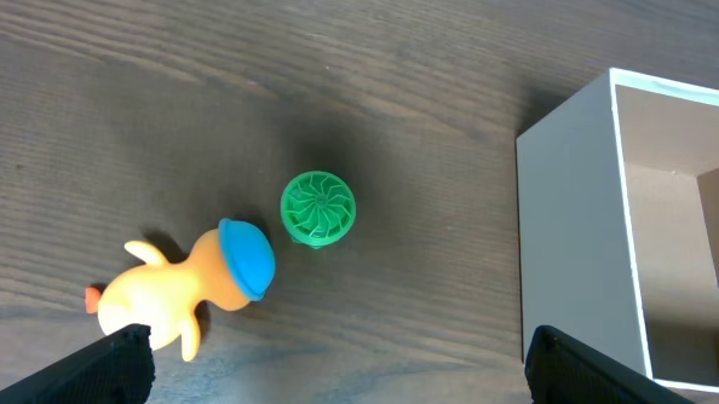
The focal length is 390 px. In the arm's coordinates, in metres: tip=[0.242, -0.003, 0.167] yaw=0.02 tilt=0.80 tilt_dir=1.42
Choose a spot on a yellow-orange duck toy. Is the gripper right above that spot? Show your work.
Yellow-orange duck toy: at (153, 296)
Spot straight below the gripper: (283, 341)
Gap right in the picture ≈ -0.077 m
Gap up in the picture ≈ 0.023 m
Picture right, in the arm's axes = (cos(yaw), sin(yaw)) = (cos(0.02), sin(0.02)) = (1.000, 0.020)
Picture up, in the arm's axes = (-sin(yaw), cos(yaw)) = (-0.020, 1.000)
Move = gap right * picture right + gap up * picture up = -0.077 * (1.000, 0.020) + 0.023 * (-0.020, 1.000) = (-0.077, 0.021) m
Target = tip + move = (0.242, -0.003) + (-0.077, 0.021) = (0.165, 0.018) m
Length of the move = sqrt((-0.077)^2 + 0.021^2) = 0.080 m
Lined up (within 0.02 m)? 0.080 >= 0.02, so no
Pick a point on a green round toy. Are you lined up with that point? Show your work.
Green round toy: at (316, 200)
Spot straight below the gripper: (283, 341)
Gap right in the picture ≈ 0.016 m
Gap up in the picture ≈ 0.091 m
Picture right, in the arm's axes = (cos(yaw), sin(yaw)) = (cos(0.02), sin(0.02)) = (1.000, 0.020)
Picture up, in the arm's axes = (-sin(yaw), cos(yaw)) = (-0.020, 1.000)
Move = gap right * picture right + gap up * picture up = 0.016 * (1.000, 0.020) + 0.091 * (-0.020, 1.000) = (0.014, 0.091) m
Target = tip + move = (0.242, -0.003) + (0.014, 0.091) = (0.256, 0.088) m
Length of the move = sqrt(0.014^2 + 0.091^2) = 0.092 m
Lined up (within 0.02 m)? 0.092 >= 0.02, so no
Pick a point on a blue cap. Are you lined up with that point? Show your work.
Blue cap: at (249, 257)
Spot straight below the gripper: (283, 341)
Gap right in the picture ≈ -0.025 m
Gap up in the picture ≈ 0.048 m
Picture right, in the arm's axes = (cos(yaw), sin(yaw)) = (cos(0.02), sin(0.02)) = (1.000, 0.020)
Picture up, in the arm's axes = (-sin(yaw), cos(yaw)) = (-0.020, 1.000)
Move = gap right * picture right + gap up * picture up = -0.025 * (1.000, 0.020) + 0.048 * (-0.020, 1.000) = (-0.026, 0.048) m
Target = tip + move = (0.242, -0.003) + (-0.026, 0.048) = (0.216, 0.045) m
Length of the move = sqrt((-0.026)^2 + 0.048^2) = 0.055 m
Lined up (within 0.02 m)? 0.055 >= 0.02, so no
